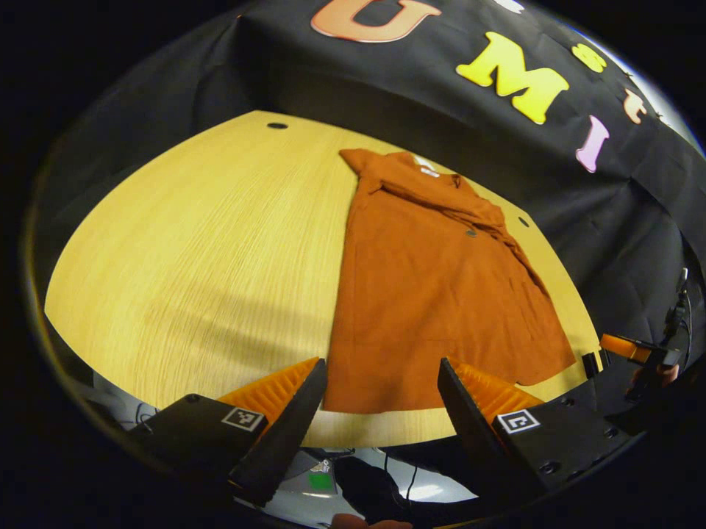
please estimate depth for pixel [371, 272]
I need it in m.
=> 0.257 meters
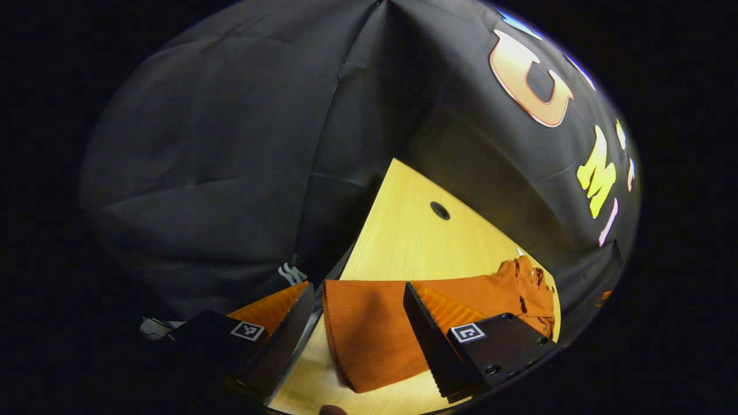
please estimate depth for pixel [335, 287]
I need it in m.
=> 0.143 meters
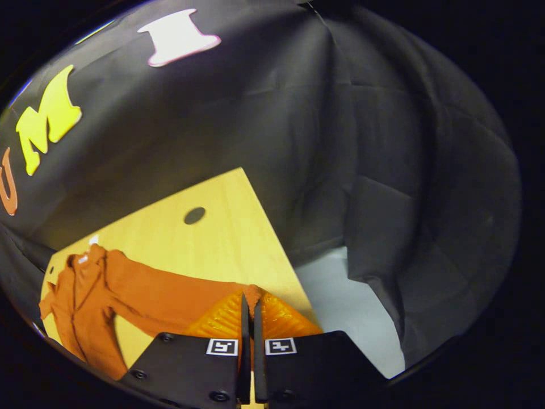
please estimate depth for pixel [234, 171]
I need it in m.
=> 0.488 meters
